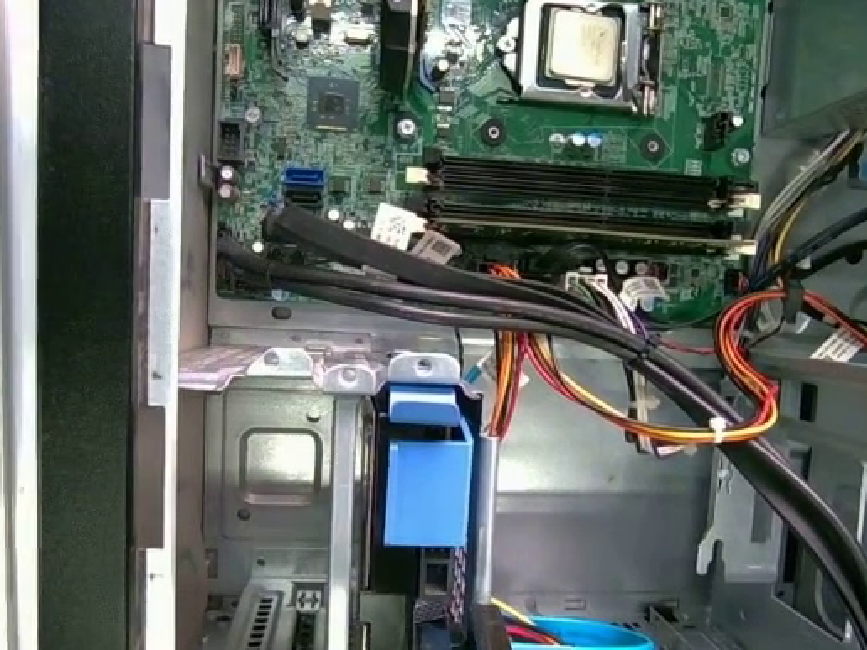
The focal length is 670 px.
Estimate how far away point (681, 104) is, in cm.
30.6
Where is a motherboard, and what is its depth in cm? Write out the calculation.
Pixel: (550, 108)
Endpoints: (215, 124), (754, 139)
Span in pixels = sqrt((754 - 215)^2 + (139 - 124)^2) = 539 px
True span: about 24.6 cm
Depth = focal length * true span / span in pixels = 670 * 24.6 / 539 = 30.6 cm
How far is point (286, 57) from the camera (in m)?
0.28
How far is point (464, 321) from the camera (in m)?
0.23
